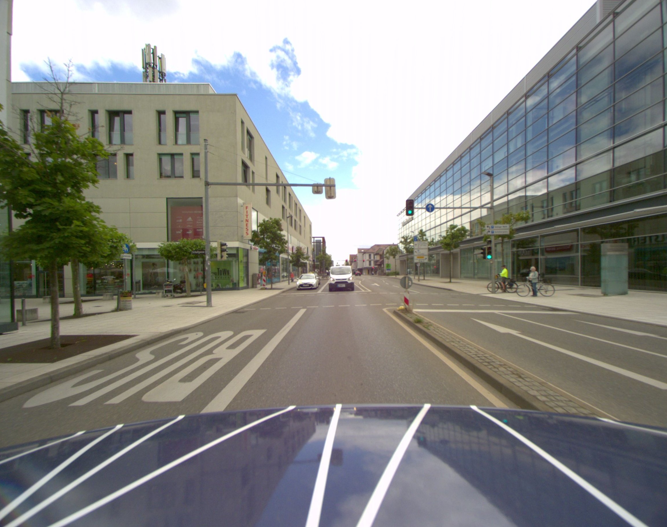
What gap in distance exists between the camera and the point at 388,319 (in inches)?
333

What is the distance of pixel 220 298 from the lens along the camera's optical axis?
16724 mm

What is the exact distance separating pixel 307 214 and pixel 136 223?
4772 centimetres

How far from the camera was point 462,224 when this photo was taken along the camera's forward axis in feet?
113

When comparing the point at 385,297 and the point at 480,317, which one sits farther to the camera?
the point at 385,297

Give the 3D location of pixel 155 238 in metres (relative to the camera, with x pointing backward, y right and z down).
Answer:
(-22.12, -14.67, -2.03)

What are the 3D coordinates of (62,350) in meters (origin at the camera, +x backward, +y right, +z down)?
(-5.84, -5.96, 1.92)

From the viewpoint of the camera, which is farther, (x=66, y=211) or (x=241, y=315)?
(x=241, y=315)

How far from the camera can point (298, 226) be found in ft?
176

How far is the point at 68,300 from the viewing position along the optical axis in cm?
2024

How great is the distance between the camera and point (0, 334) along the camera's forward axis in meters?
6.62

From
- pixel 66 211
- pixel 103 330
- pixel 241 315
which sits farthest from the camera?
pixel 241 315

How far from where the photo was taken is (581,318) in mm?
8872

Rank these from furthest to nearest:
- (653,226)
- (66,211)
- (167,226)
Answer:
(653,226)
(167,226)
(66,211)

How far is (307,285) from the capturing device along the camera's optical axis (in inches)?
900

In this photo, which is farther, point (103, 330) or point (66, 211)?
point (103, 330)

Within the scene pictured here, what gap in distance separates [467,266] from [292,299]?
90.9ft

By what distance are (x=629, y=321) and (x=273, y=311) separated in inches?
490

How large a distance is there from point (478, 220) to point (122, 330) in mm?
22363

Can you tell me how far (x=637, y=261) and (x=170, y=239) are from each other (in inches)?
2272

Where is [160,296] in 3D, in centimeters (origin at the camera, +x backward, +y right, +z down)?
(-1844, -1204, 235)

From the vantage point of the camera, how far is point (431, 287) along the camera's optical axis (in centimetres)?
2470

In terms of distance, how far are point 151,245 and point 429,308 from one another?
22.4 m
